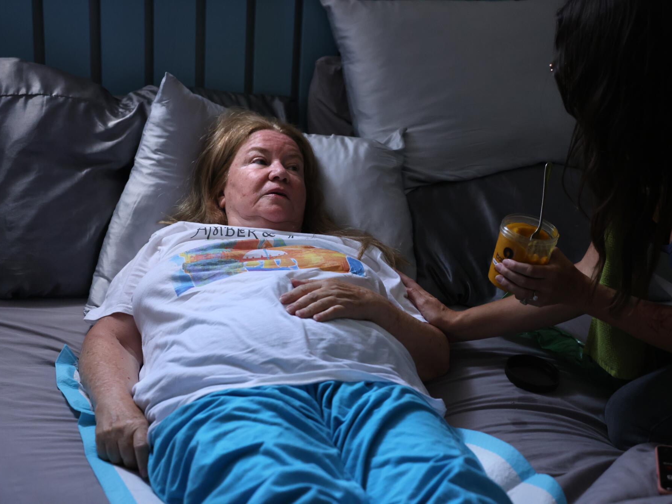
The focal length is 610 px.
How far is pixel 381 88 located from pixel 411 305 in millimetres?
861

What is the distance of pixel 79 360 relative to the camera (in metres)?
1.29

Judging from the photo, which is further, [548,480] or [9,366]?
[9,366]

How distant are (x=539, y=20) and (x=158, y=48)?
4.35 ft

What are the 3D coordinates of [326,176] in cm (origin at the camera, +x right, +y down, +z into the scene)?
(-3, -22, 180)

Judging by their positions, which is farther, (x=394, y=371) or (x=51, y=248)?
(x=51, y=248)

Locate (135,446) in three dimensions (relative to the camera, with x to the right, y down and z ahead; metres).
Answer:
(-0.34, 0.33, 1.05)

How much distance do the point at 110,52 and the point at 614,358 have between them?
5.66 feet

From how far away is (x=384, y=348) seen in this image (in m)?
1.20

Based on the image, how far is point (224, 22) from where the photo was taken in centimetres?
206

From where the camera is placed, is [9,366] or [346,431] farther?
[9,366]

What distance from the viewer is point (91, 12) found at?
191cm

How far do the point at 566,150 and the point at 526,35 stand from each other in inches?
16.8

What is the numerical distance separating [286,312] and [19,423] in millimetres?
532

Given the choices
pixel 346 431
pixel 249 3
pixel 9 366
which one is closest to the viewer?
pixel 346 431

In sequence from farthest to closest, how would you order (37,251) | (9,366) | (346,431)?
(37,251) → (9,366) → (346,431)

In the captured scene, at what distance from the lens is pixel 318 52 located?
2.24m

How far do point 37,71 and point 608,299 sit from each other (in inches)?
60.9

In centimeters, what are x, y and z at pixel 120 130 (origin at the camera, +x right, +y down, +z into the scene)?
(-61, -34, 174)

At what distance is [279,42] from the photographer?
2.17m

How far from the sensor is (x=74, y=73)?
1.96m

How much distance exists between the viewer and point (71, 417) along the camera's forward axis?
3.96 ft

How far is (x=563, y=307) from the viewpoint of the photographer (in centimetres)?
145
